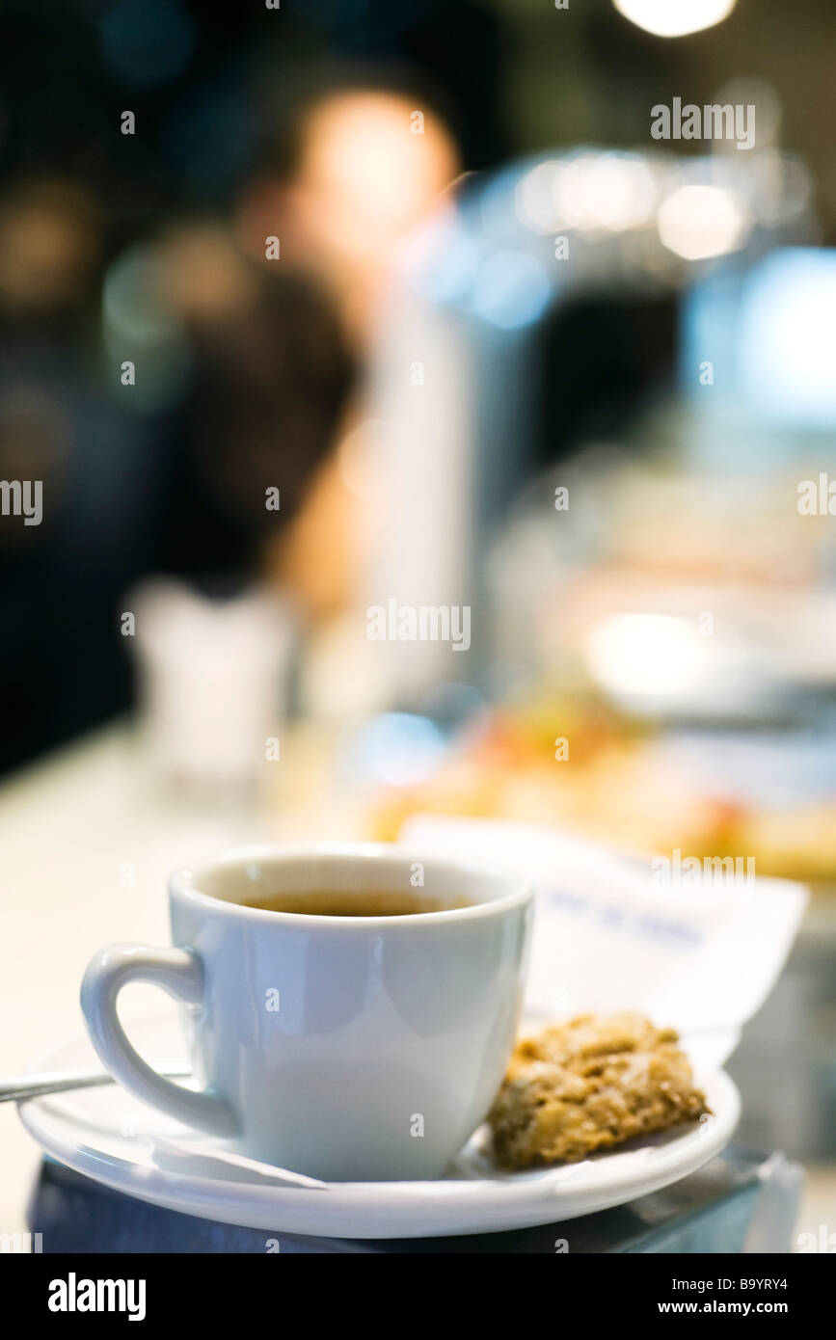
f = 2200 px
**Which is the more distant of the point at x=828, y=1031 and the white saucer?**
The point at x=828, y=1031

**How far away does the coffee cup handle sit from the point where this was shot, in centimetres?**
About 39 centimeters

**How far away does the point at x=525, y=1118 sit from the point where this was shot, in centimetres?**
About 41 centimeters

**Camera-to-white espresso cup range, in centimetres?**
About 39 centimeters

